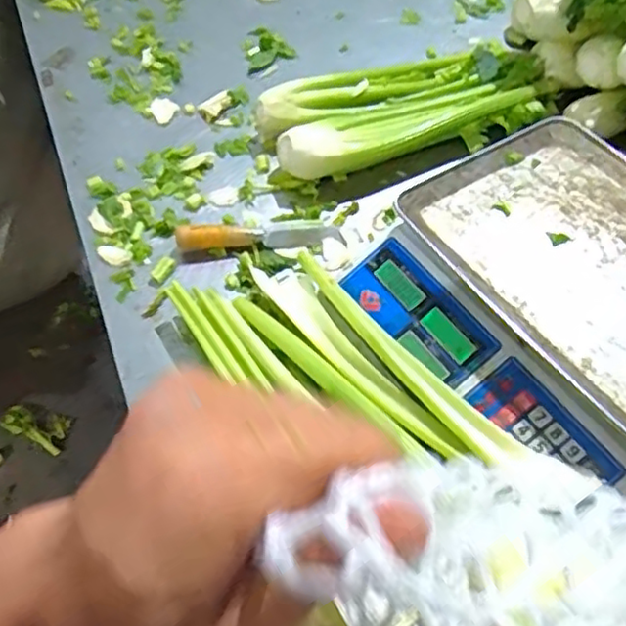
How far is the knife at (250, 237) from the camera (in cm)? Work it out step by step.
Edges: (175, 239), (341, 233)
Physical size across the view ≈ 18.4 cm
Size in the image = √((341 - 175)² + (239 - 233)²) = 166 px
Focal length ≈ 670 px
Distance from the camera = focal length · physical size / size in the image = 670 · 18.4 / 166 = 74.3 cm
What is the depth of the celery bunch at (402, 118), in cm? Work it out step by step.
Edges: (262, 140), (548, 83)
Physical size across the view ≈ 36.2 cm
Size in the image = √((548 - 262)² + (140 - 83)²) = 292 px
Distance from the camera = focal length · physical size / size in the image = 670 · 36.2 / 292 = 83.1 cm
